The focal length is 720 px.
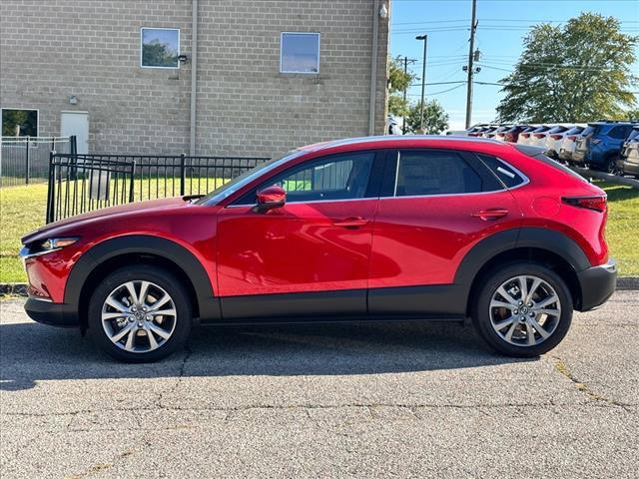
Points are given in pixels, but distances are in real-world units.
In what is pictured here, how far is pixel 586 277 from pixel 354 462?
9.24 feet

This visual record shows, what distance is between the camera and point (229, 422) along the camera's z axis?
4523 mm

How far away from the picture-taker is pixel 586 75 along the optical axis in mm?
63656

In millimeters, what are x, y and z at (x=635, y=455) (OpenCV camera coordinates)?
(1764, 1207, 4020)

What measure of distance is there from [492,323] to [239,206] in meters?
2.22

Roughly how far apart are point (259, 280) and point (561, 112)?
208 feet

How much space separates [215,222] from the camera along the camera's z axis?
5641mm

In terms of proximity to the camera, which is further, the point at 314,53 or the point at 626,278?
the point at 314,53

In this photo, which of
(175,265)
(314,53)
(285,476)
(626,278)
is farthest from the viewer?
(314,53)

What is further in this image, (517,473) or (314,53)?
(314,53)

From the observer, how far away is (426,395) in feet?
16.4

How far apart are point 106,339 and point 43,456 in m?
1.63

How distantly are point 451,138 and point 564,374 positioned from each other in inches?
83.5

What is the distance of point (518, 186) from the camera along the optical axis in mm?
5777

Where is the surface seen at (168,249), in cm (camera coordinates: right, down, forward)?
(-117, 8, 557)

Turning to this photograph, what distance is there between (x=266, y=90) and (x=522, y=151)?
1881cm

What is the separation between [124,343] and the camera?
18.6 ft

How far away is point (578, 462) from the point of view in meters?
3.93

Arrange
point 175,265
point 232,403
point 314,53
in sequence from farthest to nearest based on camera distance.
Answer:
point 314,53, point 175,265, point 232,403

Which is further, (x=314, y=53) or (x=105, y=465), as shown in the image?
(x=314, y=53)

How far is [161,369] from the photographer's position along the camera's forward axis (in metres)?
5.58

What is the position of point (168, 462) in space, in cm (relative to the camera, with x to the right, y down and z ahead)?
(-83, 123, 396)

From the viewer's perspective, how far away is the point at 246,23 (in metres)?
23.5
